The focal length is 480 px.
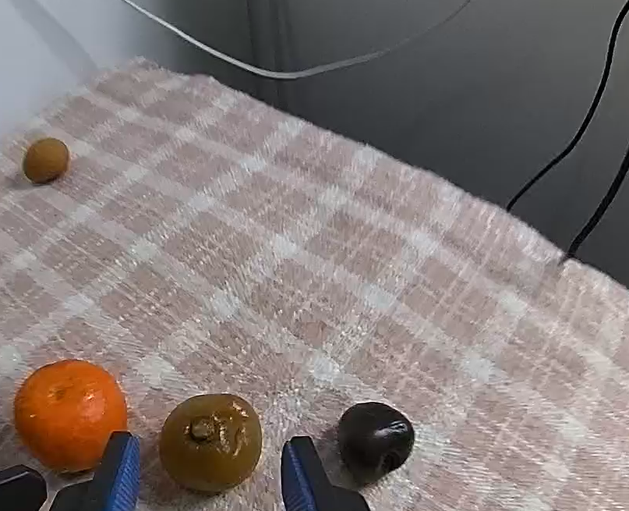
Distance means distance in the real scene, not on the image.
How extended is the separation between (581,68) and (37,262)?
35.2cm

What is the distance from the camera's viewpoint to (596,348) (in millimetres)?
186

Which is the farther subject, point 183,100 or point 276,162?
point 183,100

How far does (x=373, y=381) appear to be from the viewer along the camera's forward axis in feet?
0.563

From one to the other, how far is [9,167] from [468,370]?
0.274 meters

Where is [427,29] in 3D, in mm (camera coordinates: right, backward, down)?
(93, -333, -172)

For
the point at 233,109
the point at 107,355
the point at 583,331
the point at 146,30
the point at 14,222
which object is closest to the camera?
the point at 107,355

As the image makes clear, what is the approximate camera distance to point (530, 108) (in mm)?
320

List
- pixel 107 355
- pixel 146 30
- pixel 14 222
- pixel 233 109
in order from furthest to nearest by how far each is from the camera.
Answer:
pixel 146 30 → pixel 233 109 → pixel 14 222 → pixel 107 355

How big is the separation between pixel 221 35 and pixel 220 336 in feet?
1.106

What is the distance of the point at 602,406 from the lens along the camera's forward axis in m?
0.168

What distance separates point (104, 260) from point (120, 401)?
0.085m

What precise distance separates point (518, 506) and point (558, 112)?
271mm

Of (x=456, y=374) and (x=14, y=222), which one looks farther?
(x=14, y=222)

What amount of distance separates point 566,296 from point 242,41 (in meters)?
0.375

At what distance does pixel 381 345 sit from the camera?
0.595 feet

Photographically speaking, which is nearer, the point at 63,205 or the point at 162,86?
the point at 63,205

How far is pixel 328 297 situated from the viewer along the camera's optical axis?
194 millimetres

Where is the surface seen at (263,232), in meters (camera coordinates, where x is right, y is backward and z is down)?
(-0.023, -0.217, -0.011)

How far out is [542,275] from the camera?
21.0 cm

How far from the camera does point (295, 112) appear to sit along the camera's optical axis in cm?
47.2

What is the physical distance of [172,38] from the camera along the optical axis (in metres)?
0.367

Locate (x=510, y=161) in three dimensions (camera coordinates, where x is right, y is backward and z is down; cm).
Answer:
(15.8, -35.7, -7.8)
